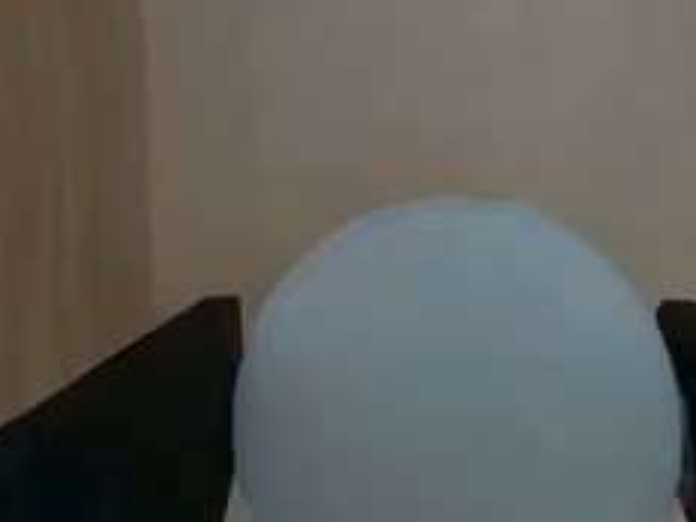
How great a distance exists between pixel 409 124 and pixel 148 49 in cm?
4.6

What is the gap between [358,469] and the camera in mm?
95

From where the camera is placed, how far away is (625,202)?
0.523 feet

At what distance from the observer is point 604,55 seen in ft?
0.520

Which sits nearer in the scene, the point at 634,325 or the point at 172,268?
the point at 634,325

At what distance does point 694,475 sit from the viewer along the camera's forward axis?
0.319 feet

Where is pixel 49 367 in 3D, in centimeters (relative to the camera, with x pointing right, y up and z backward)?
(-5.0, -1.7, -16.5)

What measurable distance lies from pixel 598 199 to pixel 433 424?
78 millimetres

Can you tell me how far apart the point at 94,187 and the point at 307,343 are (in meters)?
0.081

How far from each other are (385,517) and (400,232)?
27mm

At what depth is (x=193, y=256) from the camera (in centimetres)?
16.3

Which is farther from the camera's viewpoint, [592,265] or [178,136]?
[178,136]

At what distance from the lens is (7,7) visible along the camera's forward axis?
16.3cm

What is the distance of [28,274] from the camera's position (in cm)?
16.5

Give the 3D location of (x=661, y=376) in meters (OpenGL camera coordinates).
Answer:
(0.031, -0.011, -0.096)

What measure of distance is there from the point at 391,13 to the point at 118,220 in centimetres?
5.7

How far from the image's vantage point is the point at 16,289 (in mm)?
165

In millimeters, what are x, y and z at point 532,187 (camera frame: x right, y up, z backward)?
(31, 12, -160)

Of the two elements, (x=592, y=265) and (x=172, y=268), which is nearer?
(x=592, y=265)

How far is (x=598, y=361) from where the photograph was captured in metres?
0.094

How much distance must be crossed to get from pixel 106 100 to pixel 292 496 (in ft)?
0.297
